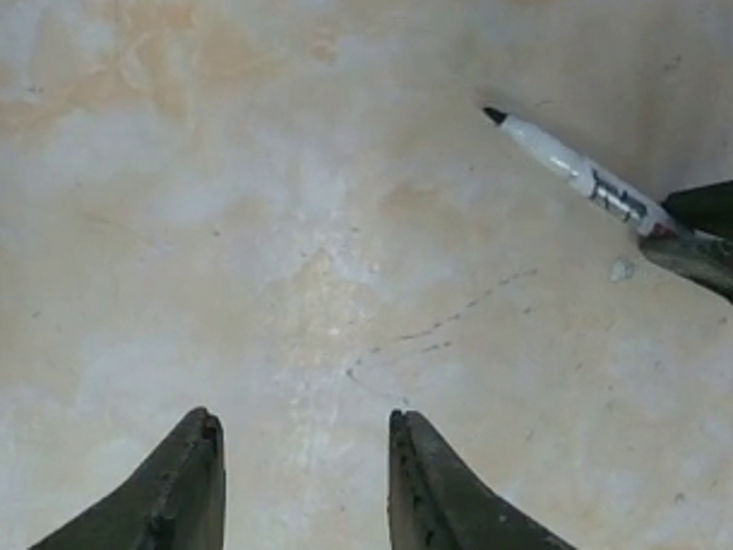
Measure the spot at (236, 500) to the spot at (198, 359), straight line. In centimetres, please. Digits only.
4.5
What distance is the spot at (332, 397) from the camera at? In centimetres, please. Digits only.
27.4
Estimate the distance between the camera and the spot at (236, 500). In centimetres, please. Digits only.
26.7
